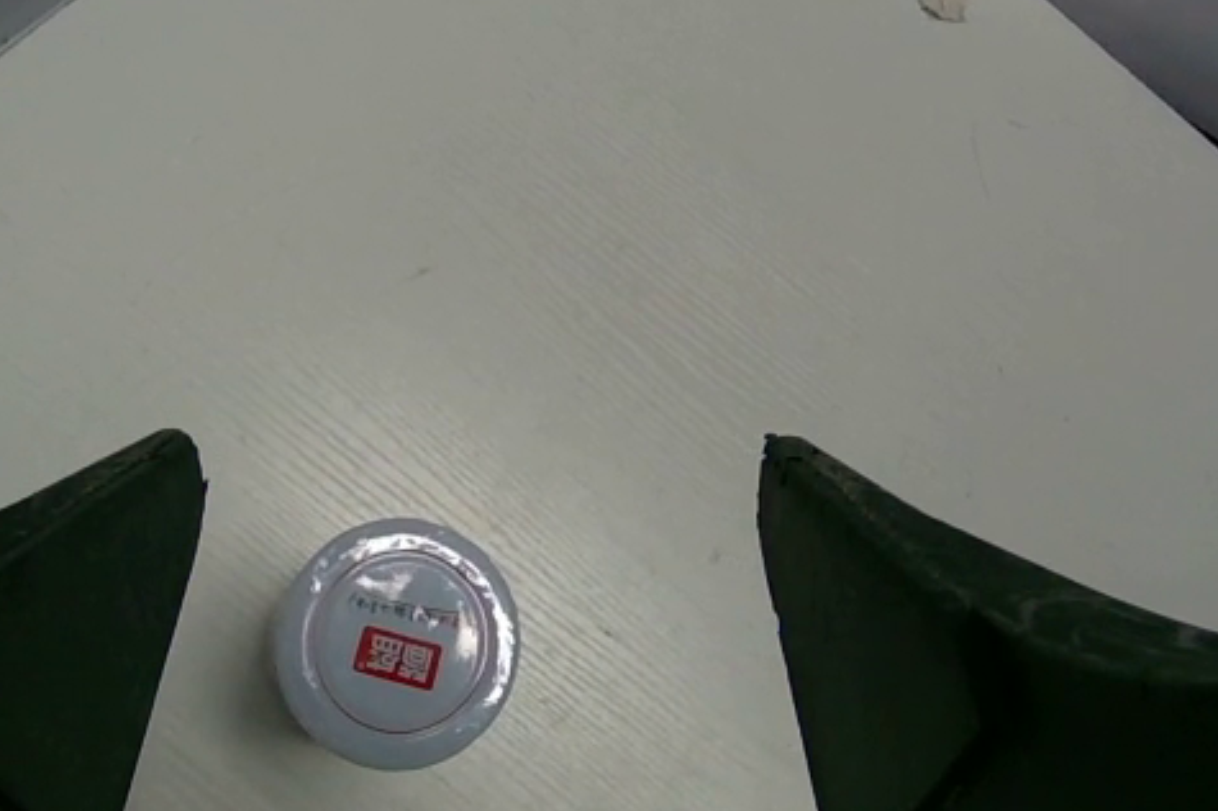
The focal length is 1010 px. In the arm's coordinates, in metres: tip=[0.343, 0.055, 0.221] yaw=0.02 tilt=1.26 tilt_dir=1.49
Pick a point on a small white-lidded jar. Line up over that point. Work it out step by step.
Small white-lidded jar: pixel (396, 642)
Going straight down, the gripper lands at: (357, 561)
Error right in the picture ≈ 0.011 m
Error up in the picture ≈ -0.019 m
Picture right, in the arm's axes = (cos(yaw), sin(yaw)) = (cos(0.02), sin(0.02)) = (1.000, 0.020)
Picture up, in the arm's axes = (-sin(yaw), cos(yaw)) = (-0.020, 1.000)
Move = error right * picture right + error up * picture up = 0.011 * (1.000, 0.020) + (-0.019) * (-0.020, 1.000) = (0.011, -0.019) m
New position = tip + move = (0.343, 0.055) + (0.011, -0.019) = (0.354, 0.036) m
Distance to move = sqrt(0.011^2 + (-0.019)^2) = 0.022 m
Lined up before moving (within 0.02 m)? 0.022 >= 0.02, so no
